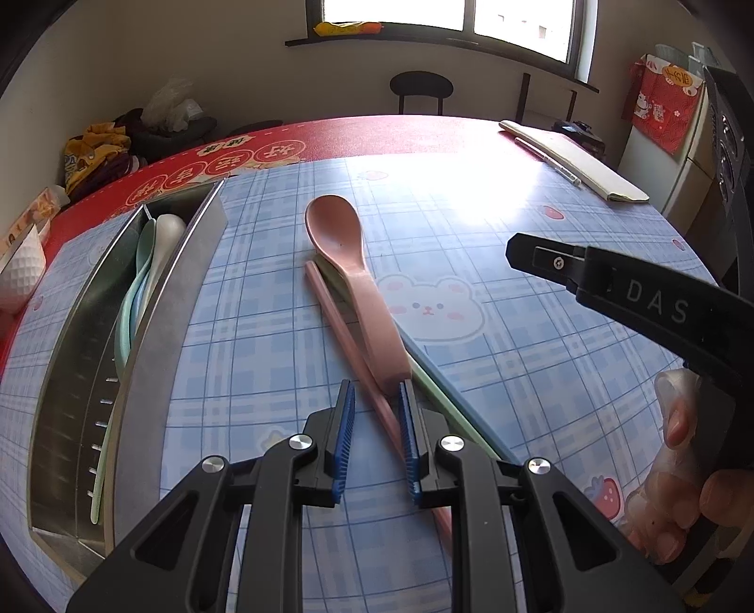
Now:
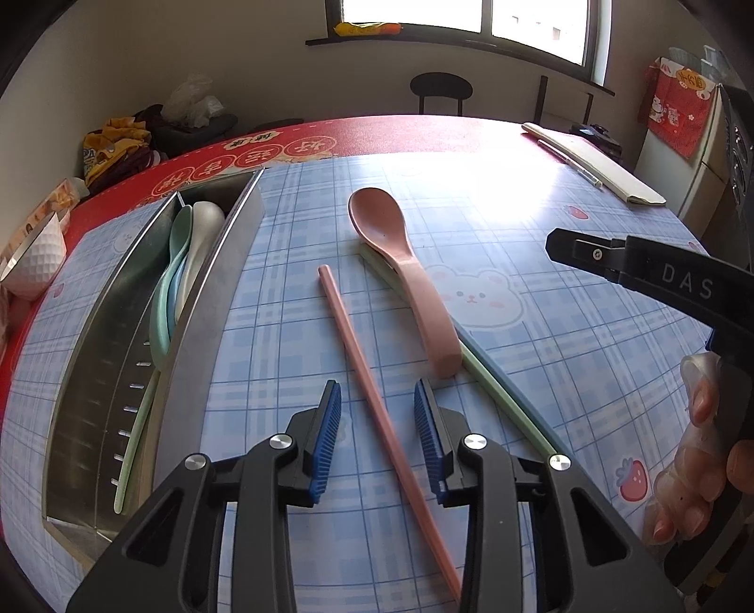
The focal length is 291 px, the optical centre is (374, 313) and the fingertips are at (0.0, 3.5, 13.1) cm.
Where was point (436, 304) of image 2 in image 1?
[384, 319]
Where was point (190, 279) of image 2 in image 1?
[148, 296]
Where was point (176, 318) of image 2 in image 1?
[134, 336]
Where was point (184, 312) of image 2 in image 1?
[139, 330]
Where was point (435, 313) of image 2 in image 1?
[382, 329]
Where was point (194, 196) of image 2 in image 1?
[160, 209]
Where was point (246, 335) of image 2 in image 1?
[203, 351]
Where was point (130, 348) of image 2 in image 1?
[100, 364]
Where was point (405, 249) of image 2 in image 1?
[359, 260]
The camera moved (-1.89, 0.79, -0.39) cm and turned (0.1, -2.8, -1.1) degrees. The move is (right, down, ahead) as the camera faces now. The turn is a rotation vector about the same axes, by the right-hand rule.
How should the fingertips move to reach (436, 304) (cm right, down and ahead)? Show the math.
In image 1: (384, 319)
Lens distortion: small
Without the rotation = (384, 319) rotated by (-0.1, 2.8, 1.1) degrees = (398, 320)
Disparity in x = 398 - 436 = -38 px
Pixels from centre = 398 - 374 = 24 px
Depth = (focal length × move right - pixels from centre × move ahead) / disparity = (291 × (-1.89) - 24 × (-0.39)) / (-38) = (-549.99 - (-9.36)) / (-38) = -540.63 / (-38) = 14.2 cm
Right of the camera = (x - centre x) × depth / focal length = (436 - 374) × 14.2 / 291 = 3.0 cm
Down from the camera = (y - centre y) × depth / focal length = (304 - 313) × 14.2 / 291 = -0.4 cm
From the fingertips = (right, down, depth) - fingertips = (3.0, -0.4, 14.2) - (0.0, 3.5, 13.1) = (3.0, -3.9, 1.1) cm
Between the fingers? no
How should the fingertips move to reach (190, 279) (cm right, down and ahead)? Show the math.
In image 1: (148, 296)
Lens distortion: too large to triangulate
Estimated depth ≈ 15.6 cm
Right of the camera ≈ -11.6 cm
Down from the camera ≈ -2.1 cm
From the fingertips = (right, down, depth) - fingertips = (-11.6, -2.1, 15.6) - (0.0, 3.5, 13.1) = (-11.6, -5.6, 2.5) cm
Between the fingers? no
